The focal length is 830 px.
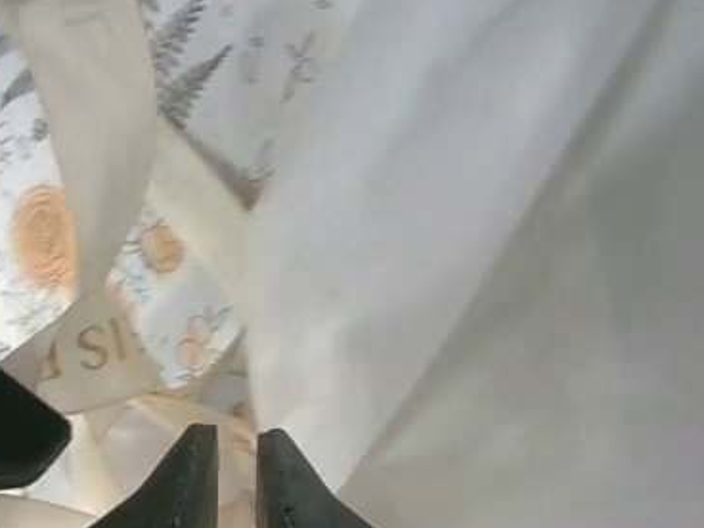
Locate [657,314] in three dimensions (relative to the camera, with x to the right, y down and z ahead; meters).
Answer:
(0.061, 0.011, 0.178)

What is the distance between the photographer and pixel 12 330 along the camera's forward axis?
32.3cm

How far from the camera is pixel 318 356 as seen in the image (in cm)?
18.3

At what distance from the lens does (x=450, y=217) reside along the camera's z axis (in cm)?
17.3

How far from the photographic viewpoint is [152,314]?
292mm

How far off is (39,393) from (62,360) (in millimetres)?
11

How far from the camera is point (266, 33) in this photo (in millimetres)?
265

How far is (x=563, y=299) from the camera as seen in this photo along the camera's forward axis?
7.18 inches

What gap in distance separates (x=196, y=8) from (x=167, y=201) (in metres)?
0.06

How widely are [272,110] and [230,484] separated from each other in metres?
0.13

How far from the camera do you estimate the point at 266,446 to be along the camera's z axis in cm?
12.6

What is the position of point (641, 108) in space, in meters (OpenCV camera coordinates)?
(0.056, -0.030, 0.173)

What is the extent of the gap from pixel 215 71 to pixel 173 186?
0.134 feet

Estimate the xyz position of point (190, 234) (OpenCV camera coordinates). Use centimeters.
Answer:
(-5.6, -1.0, 28.1)

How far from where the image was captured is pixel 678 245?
0.575ft

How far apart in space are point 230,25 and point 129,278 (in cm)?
9.5

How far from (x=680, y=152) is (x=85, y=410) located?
0.13 metres

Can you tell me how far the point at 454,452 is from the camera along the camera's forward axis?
0.19m
